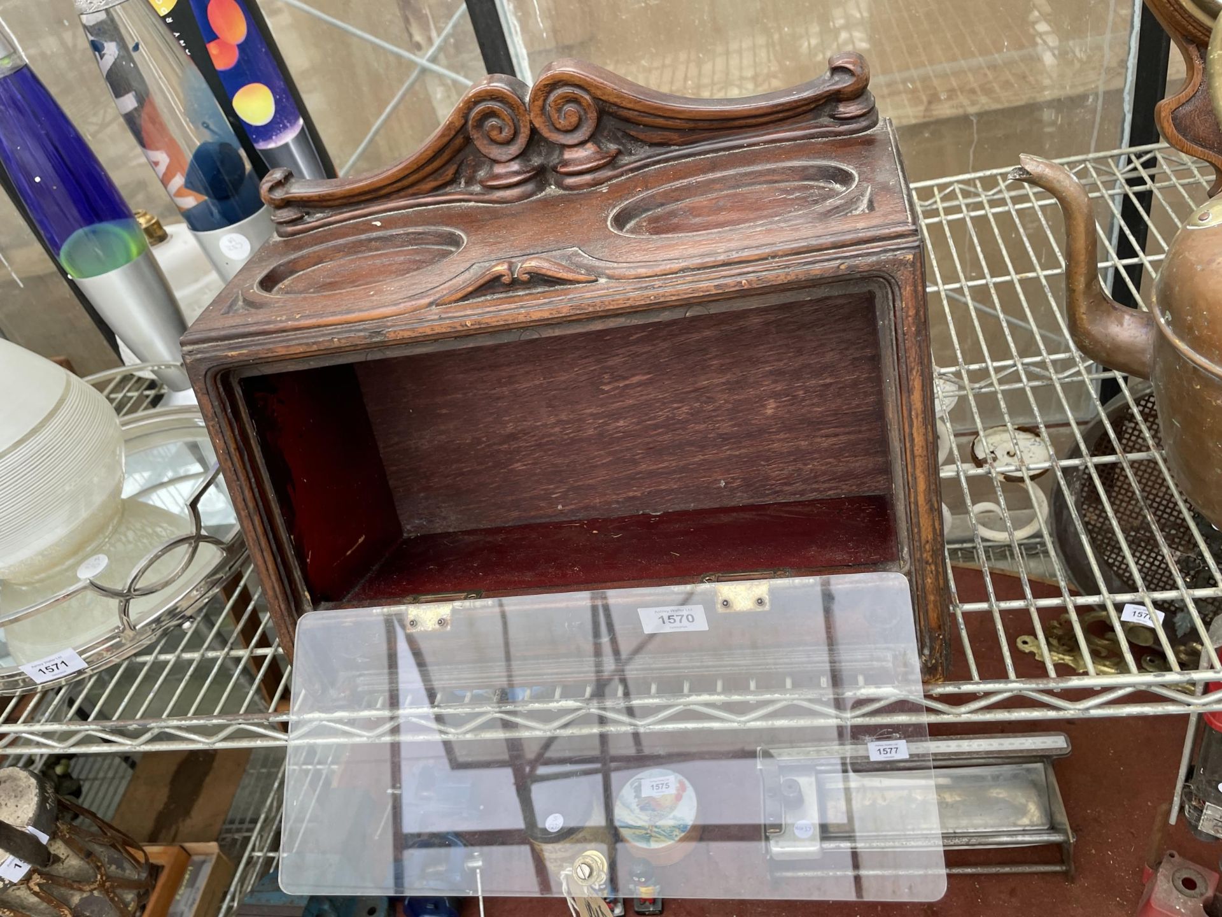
camera to the carved scroll pediment at x=569, y=141 distance pls
No need to be exact. Don't use digits.
seventy-four centimetres

Need depth of the kettle spout from the camera. No need to be exact. Don't use digits.
seventy centimetres

For the spot at x=687, y=442 and the hinged lid, which is farther from the camera?
the spot at x=687, y=442

If you stretched a string from the spot at x=876, y=632 straight to the spot at x=687, y=442, how long would it be? No need to be exact. Don't use digits.
twenty centimetres

How far would I have to move to get from the kettle spout at x=1083, y=285 to the carved scroll pediment at x=569, y=141 in a straight line? No need to be exact. Don't use digits.
twenty-nine centimetres

Could you estimate how far the spot at x=398, y=484 is from the camera? No need to be exact. Don't use digits.
eighty-nine centimetres

what is the distance from camera to the spot at x=949, y=18 minus the distance to the spot at x=876, y=632
No need to be exact. Don't use digits.
thirty-five centimetres

